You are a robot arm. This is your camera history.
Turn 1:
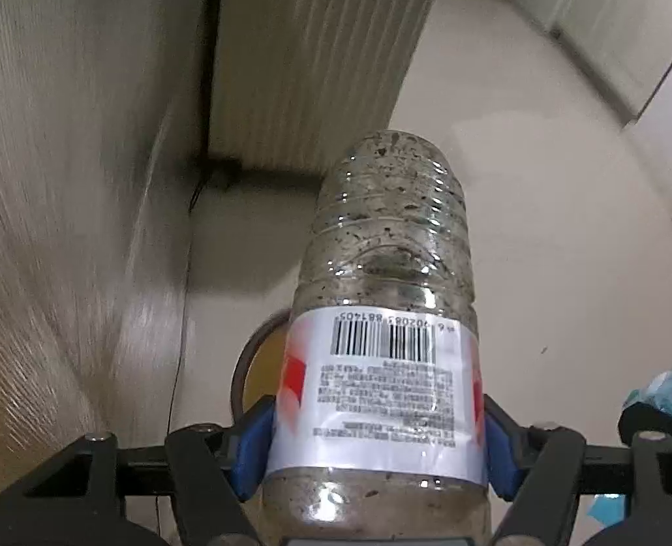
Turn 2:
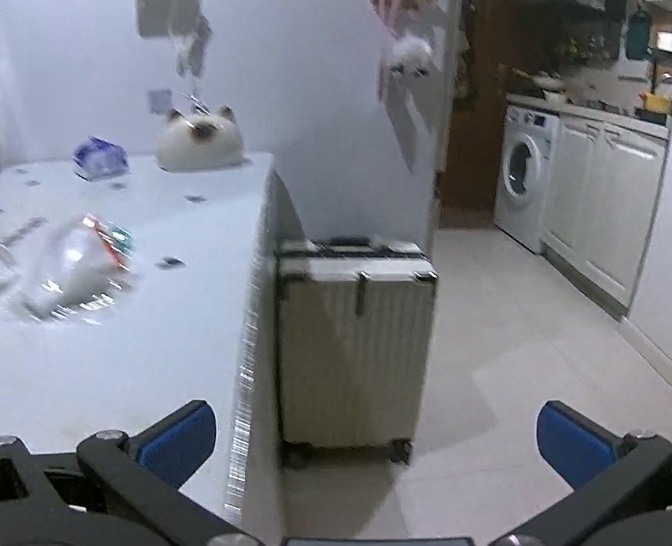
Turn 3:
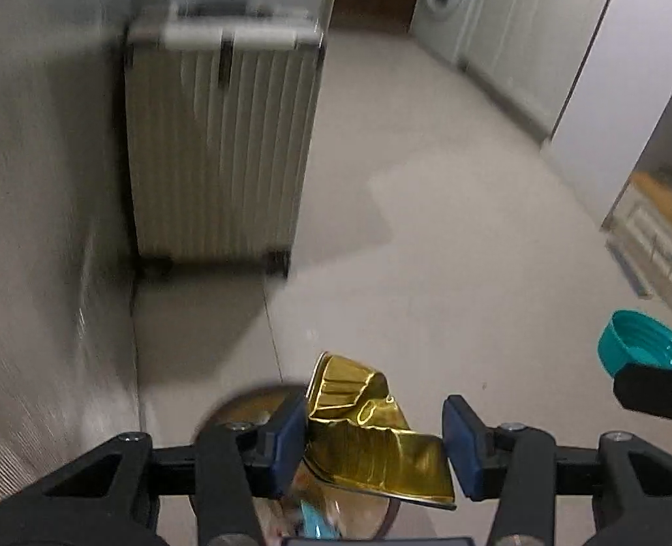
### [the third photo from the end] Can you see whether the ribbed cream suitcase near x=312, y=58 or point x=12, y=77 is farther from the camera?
Looks like the ribbed cream suitcase near x=312, y=58.

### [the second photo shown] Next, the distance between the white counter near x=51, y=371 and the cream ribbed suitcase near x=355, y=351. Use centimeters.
They're about 82.3 cm apart.

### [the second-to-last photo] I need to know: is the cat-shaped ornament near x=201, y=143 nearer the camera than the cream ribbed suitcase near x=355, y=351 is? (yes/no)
yes

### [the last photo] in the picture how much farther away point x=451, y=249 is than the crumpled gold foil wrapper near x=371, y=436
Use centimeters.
114.0 cm behind.

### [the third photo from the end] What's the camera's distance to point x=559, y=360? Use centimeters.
Depth: 88.8 cm.

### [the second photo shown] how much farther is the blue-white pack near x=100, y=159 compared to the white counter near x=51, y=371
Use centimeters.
Estimated 55.1 cm.

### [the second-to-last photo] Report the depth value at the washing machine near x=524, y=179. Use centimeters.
Roughly 274.4 cm from the viewpoint.

